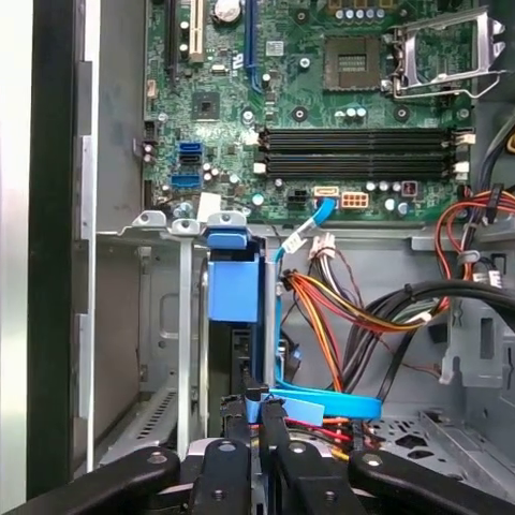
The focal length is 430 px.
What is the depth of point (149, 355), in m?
0.346
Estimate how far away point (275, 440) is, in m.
0.122
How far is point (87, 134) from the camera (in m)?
0.182
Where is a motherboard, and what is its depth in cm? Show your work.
Position in the image: (276, 115)
Opposite edges: (145, 112), (471, 112)
Apparent span = 471 − 145 = 326 px
Real span ≈ 24.4 cm
Depth = focal length × real span / apparent span = 430 × 24.4 / 326 = 32.2 cm
